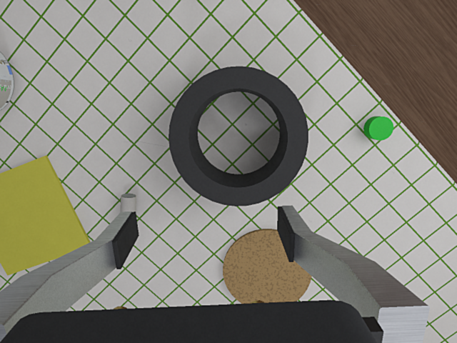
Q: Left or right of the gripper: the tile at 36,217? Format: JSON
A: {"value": "left"}
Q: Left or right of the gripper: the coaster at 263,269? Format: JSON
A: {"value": "right"}
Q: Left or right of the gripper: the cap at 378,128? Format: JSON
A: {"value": "right"}
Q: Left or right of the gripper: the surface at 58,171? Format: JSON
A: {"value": "left"}
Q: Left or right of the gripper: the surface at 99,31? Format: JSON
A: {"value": "left"}
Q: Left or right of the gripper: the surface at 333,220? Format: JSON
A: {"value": "right"}
